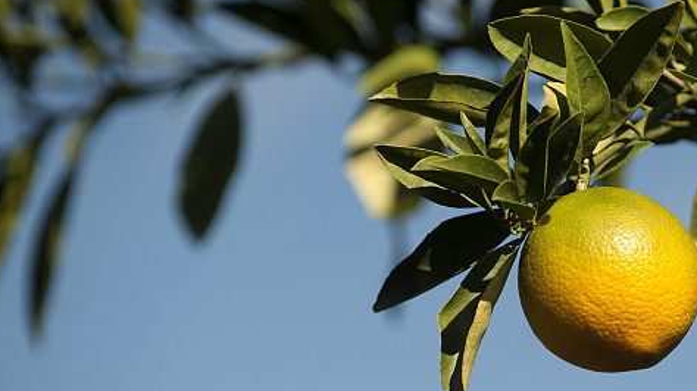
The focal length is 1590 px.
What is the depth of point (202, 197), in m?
0.79
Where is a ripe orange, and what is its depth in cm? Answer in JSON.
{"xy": [609, 280], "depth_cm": 53.1}
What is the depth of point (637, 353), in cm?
54.8
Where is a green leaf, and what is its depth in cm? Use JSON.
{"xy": [49, 250], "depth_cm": 86.3}
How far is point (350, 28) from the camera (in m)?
0.81
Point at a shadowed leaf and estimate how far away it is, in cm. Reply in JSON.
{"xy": [209, 163], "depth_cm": 80.6}
